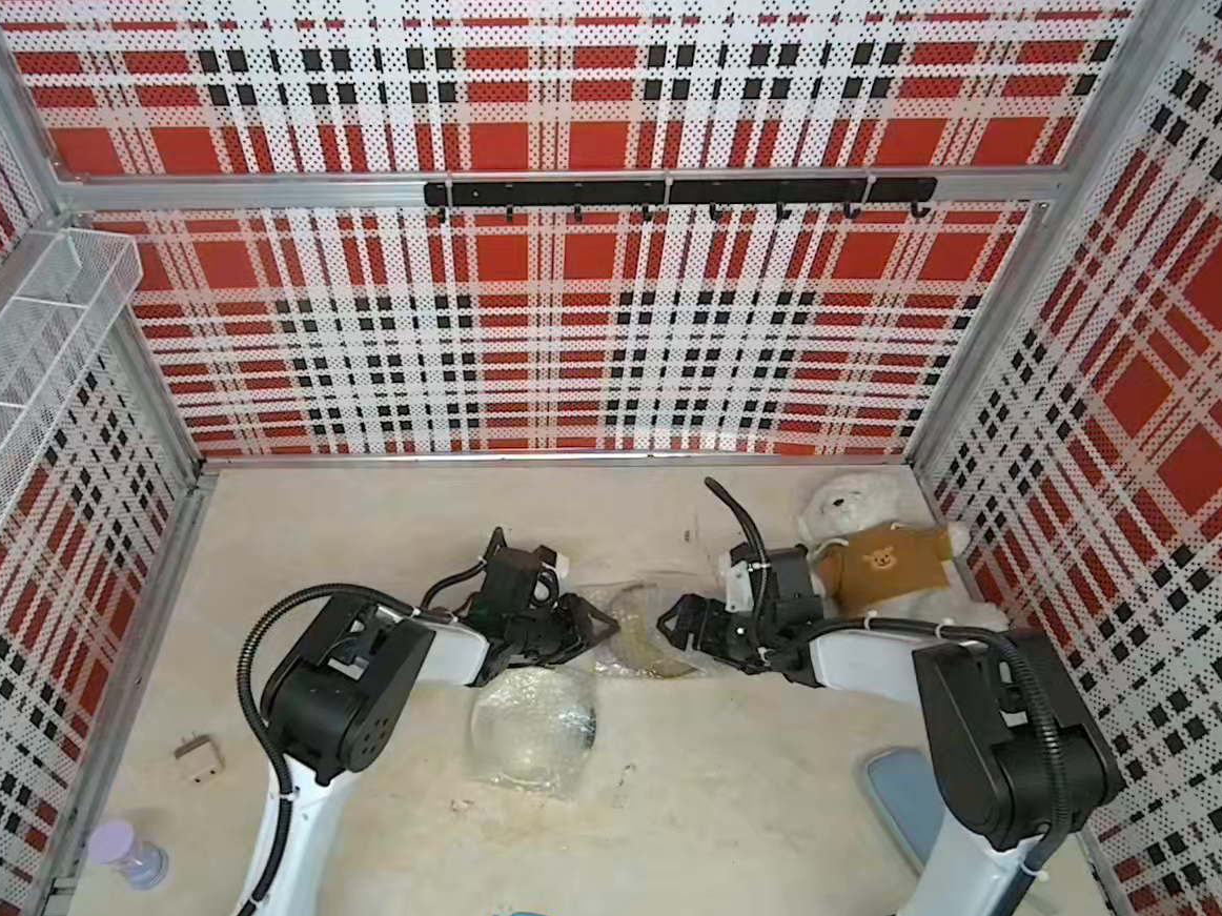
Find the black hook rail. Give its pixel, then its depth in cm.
(851, 195), 90.3 cm
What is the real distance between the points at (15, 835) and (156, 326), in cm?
66.3
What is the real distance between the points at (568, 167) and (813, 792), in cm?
78.7
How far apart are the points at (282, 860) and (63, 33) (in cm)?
85.0
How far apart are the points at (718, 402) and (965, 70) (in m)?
0.51
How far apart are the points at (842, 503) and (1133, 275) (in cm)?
39.3
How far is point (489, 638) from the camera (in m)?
0.81
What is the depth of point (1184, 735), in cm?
78.4
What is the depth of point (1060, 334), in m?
0.96
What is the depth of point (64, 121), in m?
0.87
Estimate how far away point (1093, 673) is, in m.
0.91
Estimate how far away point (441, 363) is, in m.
1.15
